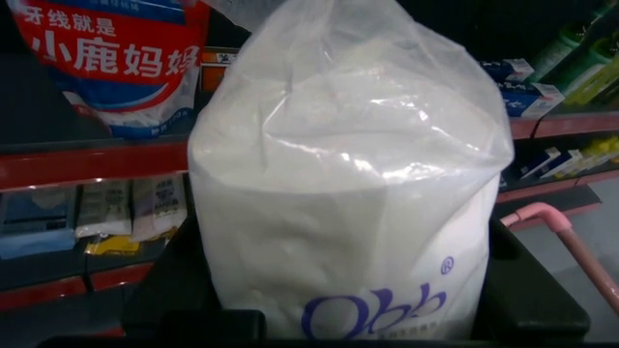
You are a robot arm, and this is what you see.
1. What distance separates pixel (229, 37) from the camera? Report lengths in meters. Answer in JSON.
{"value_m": 0.413}
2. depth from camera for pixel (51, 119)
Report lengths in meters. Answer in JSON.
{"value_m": 0.349}
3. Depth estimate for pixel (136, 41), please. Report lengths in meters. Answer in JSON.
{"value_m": 0.282}
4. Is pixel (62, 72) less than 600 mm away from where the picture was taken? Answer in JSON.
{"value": true}
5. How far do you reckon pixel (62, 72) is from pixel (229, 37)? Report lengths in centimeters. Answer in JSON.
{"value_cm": 19.1}
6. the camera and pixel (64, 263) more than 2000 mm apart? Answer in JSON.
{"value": false}
